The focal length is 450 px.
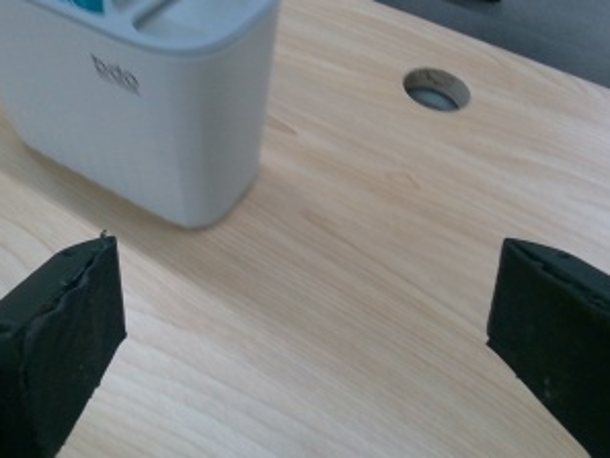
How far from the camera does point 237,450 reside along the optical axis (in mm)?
181

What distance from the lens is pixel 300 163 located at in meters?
0.278

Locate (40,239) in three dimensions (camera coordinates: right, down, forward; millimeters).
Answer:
(-138, 5, 220)

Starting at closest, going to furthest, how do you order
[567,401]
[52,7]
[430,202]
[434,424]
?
[567,401] → [52,7] → [434,424] → [430,202]

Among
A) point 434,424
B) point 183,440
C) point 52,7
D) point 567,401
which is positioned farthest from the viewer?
point 434,424

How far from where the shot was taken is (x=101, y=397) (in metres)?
0.183

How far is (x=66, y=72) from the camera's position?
0.571ft

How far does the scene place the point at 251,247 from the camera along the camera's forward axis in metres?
0.237

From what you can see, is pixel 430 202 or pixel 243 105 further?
pixel 430 202

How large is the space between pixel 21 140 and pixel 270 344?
195 millimetres

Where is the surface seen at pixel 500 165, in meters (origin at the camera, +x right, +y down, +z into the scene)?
(0.126, -0.042, 0.302)

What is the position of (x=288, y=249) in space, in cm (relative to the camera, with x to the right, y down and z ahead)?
(-0.9, 1.1, 24.1)

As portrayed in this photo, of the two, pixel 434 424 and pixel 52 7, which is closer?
pixel 52 7

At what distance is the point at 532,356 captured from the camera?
0.085 metres

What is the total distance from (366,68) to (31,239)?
25.8 centimetres

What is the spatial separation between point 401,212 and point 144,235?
0.479 feet

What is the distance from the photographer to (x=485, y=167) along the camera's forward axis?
11.77 inches

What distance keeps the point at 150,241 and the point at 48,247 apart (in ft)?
0.170

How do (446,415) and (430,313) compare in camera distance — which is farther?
(430,313)

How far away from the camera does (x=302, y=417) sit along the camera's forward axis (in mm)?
193

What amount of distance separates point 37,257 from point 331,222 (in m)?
0.156

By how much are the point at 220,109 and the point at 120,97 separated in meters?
0.040

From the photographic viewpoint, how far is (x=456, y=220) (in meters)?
0.270
